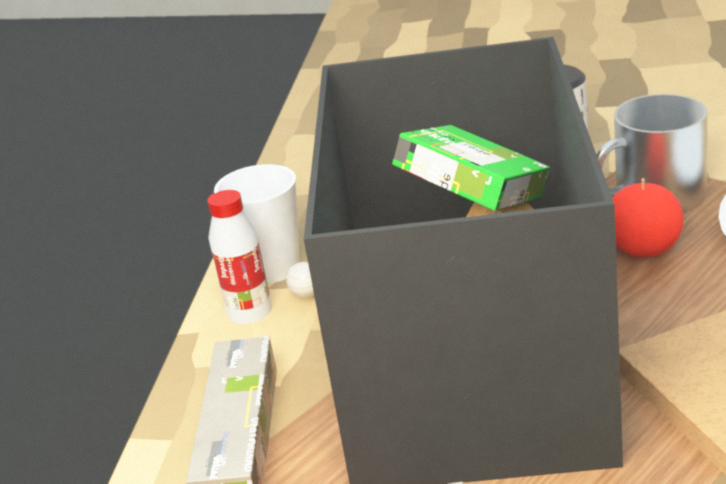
what is distance of the ball at pixel (300, 280) to the camera
In millimeters, please. roughly 1089 millimeters
What's the z-distance of the box at pixel (470, 166) from the camera, in millimeters? roughly 887 millimeters
How much farther from the viewer is the spot at (324, 362) than the spot at (404, 311), in millimeters? roughly 230 millimeters
Between the cup at pixel (269, 214) and the spot at (163, 213), which is further from where the shot was taken? the spot at (163, 213)
If you measured from the camera, would the spot at (67, 426) or the spot at (264, 203) be closer? the spot at (264, 203)
